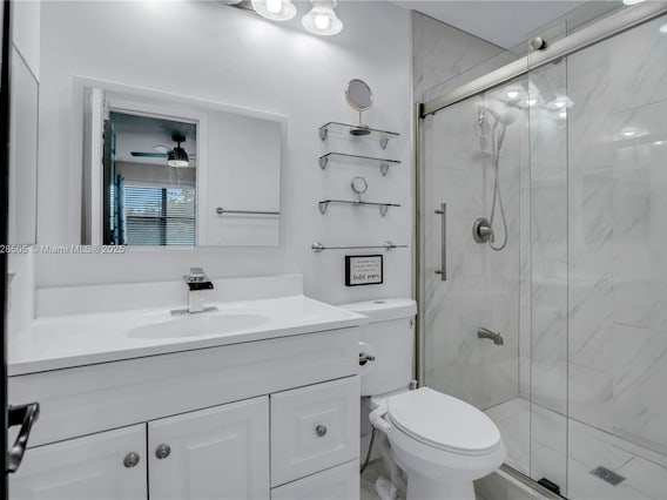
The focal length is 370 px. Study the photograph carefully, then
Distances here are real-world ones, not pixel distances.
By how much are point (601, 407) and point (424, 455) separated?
1122 millimetres

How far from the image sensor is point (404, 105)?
79.8 inches

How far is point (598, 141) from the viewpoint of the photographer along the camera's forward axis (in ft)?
5.17

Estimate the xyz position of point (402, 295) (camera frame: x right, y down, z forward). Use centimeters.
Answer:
(38, 25, 202)

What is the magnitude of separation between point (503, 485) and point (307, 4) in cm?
233

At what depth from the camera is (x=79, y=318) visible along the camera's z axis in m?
1.24

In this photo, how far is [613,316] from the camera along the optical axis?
1.67 meters

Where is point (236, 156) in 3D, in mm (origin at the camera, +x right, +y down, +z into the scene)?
(-403, -391, 1554)

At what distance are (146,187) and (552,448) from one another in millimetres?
1977

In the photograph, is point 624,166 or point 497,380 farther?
point 497,380

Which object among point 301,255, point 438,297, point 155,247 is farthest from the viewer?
point 438,297

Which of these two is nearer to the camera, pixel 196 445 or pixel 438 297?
pixel 196 445

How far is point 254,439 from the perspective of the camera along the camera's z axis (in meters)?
1.04

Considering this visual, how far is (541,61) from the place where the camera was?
156 centimetres

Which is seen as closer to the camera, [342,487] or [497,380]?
[342,487]

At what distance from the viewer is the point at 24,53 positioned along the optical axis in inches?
43.7

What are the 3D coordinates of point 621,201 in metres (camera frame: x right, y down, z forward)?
(1.26, -0.21, 1.55)

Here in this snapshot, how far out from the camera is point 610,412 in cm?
171

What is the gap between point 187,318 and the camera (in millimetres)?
1313

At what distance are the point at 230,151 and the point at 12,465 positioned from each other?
50.4 inches

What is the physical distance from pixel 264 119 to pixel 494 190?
124 cm

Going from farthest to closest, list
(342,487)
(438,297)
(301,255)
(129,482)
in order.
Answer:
(438,297)
(301,255)
(342,487)
(129,482)

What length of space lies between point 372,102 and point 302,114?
1.28 ft
